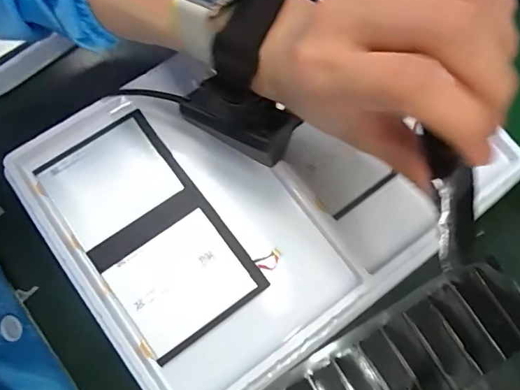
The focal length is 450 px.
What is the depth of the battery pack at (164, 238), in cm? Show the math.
Opposite edges: (87, 139), (215, 326)
Real span ≈ 16.5 cm
Apparent span = √((215 - 87)² + (326 - 139)²) = 227 px
Distance from the camera = focal length · real span / apparent span = 450 · 16.5 / 227 = 32.7 cm
